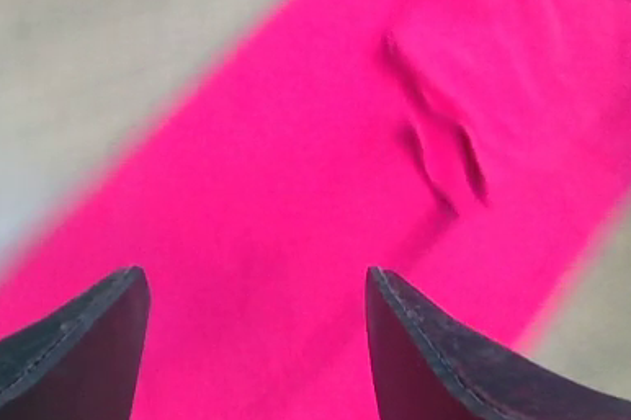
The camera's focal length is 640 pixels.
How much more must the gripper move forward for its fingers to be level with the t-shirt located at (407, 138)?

187 mm

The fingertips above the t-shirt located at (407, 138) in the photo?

no

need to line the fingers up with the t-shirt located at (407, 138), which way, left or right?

right

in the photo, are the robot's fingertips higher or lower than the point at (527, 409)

higher

